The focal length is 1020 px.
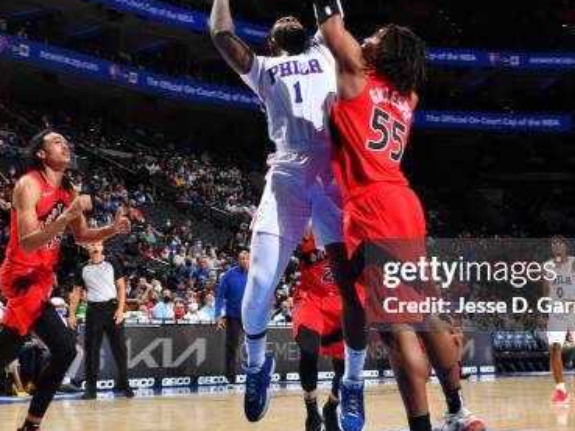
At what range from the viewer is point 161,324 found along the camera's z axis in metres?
15.5

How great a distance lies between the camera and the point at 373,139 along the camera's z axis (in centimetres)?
511

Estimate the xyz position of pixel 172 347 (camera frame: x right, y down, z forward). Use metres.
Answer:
(-1.77, 2.03, 15.70)

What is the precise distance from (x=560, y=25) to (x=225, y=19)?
38765mm

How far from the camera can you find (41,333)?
22.9ft

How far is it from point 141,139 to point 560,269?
2291 cm

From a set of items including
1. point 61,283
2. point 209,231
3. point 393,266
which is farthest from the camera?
point 209,231

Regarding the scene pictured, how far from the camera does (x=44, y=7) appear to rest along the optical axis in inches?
1287

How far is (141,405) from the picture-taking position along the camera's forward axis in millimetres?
11673

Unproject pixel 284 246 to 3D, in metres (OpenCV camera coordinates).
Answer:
(-0.02, 0.20, 6.42)

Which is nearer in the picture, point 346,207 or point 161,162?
point 346,207

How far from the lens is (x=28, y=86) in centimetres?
3348

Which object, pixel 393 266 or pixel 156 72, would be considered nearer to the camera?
pixel 393 266

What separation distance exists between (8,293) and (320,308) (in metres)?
2.58

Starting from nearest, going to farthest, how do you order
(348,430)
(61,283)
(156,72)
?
(348,430)
(61,283)
(156,72)

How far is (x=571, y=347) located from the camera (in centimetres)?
2302

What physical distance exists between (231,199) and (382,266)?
26.7 m

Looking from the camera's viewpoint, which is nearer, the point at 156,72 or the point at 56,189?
the point at 56,189

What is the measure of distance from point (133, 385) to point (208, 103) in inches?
858

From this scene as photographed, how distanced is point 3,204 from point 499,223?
24.5m

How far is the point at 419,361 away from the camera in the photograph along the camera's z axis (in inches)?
191

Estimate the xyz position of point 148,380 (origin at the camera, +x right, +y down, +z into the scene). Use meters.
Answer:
(-2.06, 2.45, 15.19)

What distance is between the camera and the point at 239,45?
20.1 ft
